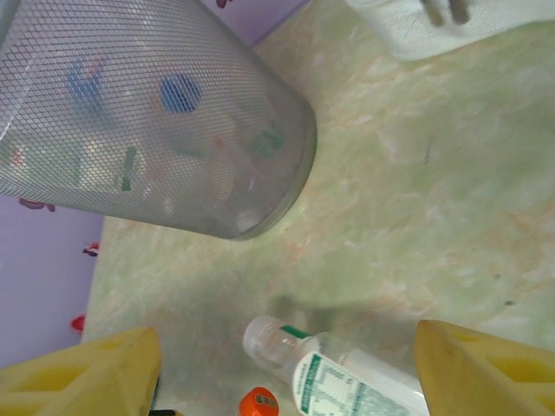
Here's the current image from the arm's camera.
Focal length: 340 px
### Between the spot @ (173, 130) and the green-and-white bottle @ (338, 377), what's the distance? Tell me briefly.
Just about 0.218 m.

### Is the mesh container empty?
No, the mesh container has several items inside it.

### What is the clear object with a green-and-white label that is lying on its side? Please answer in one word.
Bottle.

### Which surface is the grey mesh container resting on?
The grey mesh container is resting on a pale green, marbled surface.

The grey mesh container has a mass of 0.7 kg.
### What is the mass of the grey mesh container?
0.7 kg.

